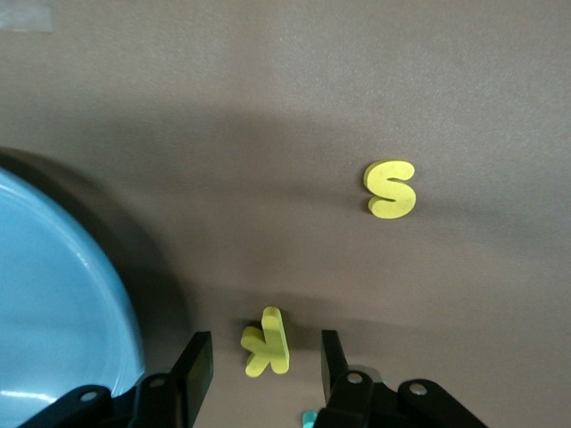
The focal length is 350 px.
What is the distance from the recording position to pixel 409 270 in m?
0.161

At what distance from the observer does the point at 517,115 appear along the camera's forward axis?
14.2 centimetres

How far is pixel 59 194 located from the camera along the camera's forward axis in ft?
0.529

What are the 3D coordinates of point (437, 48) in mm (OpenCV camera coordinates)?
(60, -68, 137)

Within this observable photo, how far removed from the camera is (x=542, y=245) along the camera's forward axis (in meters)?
0.154

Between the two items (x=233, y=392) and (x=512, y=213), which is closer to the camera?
(x=512, y=213)

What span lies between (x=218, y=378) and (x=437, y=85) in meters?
0.175

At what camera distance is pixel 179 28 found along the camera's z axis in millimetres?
141

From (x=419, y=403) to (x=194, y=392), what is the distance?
0.269 ft

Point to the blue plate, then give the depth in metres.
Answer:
(53, 294), 0.169 metres

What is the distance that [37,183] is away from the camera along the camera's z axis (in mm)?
161

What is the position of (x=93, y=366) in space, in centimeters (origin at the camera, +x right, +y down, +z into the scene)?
(-10.1, 7.6, 17.7)

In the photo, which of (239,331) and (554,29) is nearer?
(554,29)

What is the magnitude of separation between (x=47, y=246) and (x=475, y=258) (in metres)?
0.198

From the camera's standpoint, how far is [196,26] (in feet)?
0.462

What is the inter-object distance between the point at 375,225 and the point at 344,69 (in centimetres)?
6.8

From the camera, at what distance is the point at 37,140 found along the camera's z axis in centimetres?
15.6
